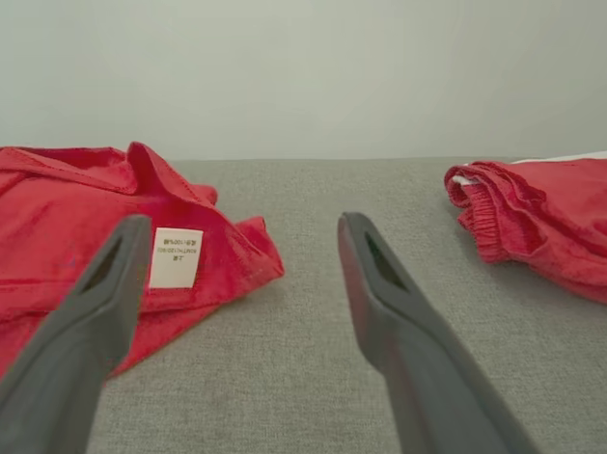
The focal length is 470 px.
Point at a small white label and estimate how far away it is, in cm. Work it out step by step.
Location: (177, 243)
Opposite edges: (171, 287), (179, 229)
Size in pixels = √((179 − 171)² + (287 − 229)²) = 59 px
Physical size ≈ 3.2 cm
Distance from the camera = focal length × physical size ÷ size in pixels = 470 × 3.2 ÷ 59 = 25.5 cm
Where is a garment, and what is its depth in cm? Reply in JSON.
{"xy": [563, 216], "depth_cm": 26.6}
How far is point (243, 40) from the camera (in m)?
0.59
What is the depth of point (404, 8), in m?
0.56
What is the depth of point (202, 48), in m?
0.60
